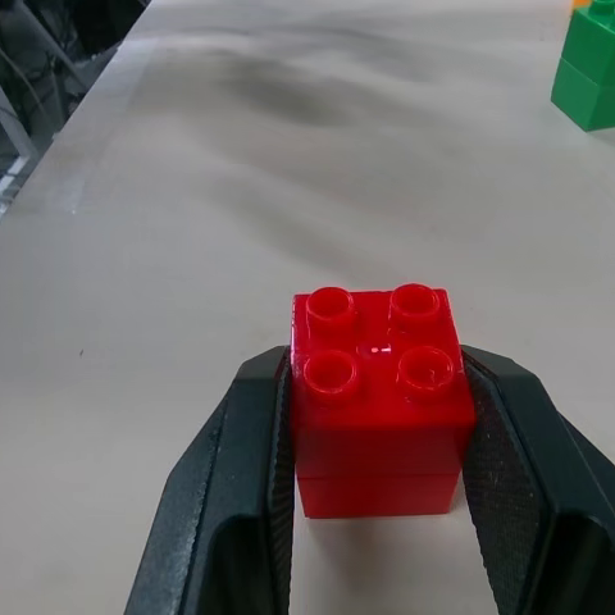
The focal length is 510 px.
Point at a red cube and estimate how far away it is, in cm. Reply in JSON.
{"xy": [377, 399], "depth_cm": 8.0}
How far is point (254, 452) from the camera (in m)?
0.064
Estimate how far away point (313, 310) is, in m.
0.091
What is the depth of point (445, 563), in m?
0.096
